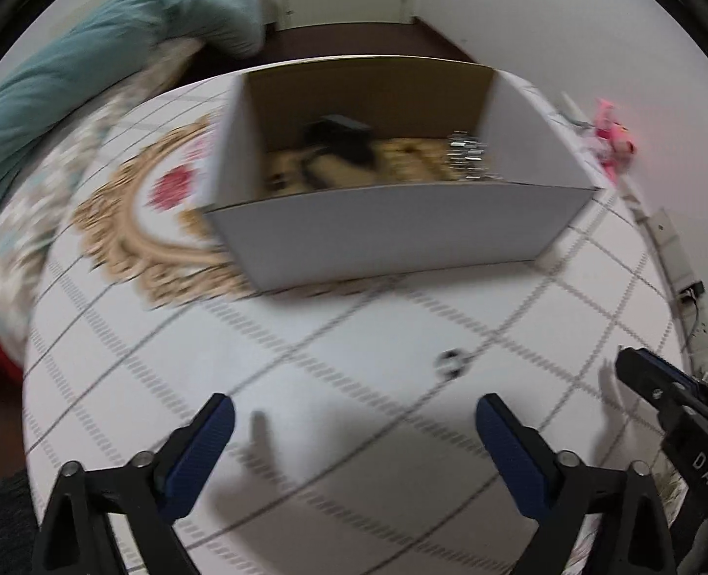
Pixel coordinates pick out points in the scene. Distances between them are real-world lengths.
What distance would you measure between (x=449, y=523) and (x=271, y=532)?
86 millimetres

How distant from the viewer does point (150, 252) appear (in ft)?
0.553

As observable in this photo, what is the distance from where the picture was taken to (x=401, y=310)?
0.498ft

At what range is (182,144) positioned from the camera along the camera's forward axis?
21.7 centimetres

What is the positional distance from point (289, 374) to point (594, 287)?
0.204 m

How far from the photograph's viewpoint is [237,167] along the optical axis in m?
0.135

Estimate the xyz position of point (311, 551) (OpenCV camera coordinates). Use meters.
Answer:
(-0.021, 0.124, 0.100)

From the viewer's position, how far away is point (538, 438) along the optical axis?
7.1 centimetres

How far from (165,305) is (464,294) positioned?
17.2 cm

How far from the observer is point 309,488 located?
0.377 ft

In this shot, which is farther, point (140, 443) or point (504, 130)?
point (504, 130)

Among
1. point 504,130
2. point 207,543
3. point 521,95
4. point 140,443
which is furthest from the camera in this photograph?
point 504,130

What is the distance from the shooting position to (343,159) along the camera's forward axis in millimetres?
195

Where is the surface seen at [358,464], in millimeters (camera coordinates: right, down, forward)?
(2, 81, 120)

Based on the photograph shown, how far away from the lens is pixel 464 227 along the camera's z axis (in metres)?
0.124

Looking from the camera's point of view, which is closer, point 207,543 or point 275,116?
point 207,543

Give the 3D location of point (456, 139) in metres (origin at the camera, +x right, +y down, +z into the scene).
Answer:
(0.079, -0.116, 0.203)

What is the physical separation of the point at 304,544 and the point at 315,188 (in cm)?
19.2

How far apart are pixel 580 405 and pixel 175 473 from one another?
194 millimetres

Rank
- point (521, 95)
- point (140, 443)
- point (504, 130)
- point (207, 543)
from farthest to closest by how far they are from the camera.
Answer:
point (504, 130) > point (521, 95) > point (140, 443) > point (207, 543)

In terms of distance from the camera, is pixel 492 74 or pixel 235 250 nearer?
pixel 235 250

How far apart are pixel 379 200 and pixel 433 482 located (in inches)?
4.93

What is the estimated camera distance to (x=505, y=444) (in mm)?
79
